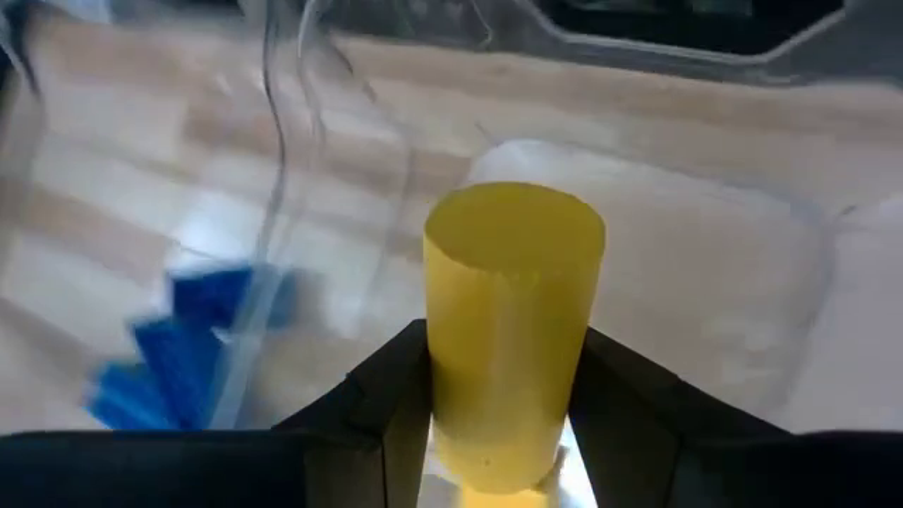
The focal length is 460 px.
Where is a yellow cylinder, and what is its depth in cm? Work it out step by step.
Position in the image: (512, 234)
Endpoints: (427, 322), (578, 352)
Span in pixels = √((578 − 427)² + (352 − 322)²) = 154 px
Actual span ≈ 2.7 cm
Depth = focal length × actual span / span in pixels = 460 × 2.7 / 154 = 8.1 cm
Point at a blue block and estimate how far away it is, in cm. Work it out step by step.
Position in the image: (179, 346)
Endpoints: (166, 318), (209, 405)
Span in pixels = √((209 − 166)² + (405 − 318)²) = 97 px
Actual span ≈ 4.7 cm
Depth = focal length × actual span / span in pixels = 460 × 4.7 / 97 = 22.3 cm
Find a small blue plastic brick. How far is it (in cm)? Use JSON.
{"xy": [208, 291], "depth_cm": 24.0}
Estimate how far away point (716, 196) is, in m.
0.18
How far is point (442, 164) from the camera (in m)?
0.23
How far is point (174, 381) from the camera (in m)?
0.22
